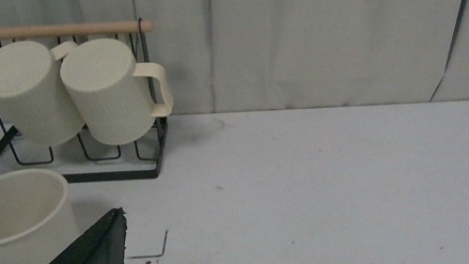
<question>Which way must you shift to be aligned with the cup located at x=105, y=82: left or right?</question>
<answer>Left.</answer>
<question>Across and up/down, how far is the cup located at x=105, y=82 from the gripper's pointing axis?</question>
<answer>Left 14.9 centimetres, then down 11.2 centimetres.</answer>
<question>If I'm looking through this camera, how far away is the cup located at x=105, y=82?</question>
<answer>41.8 centimetres.</answer>
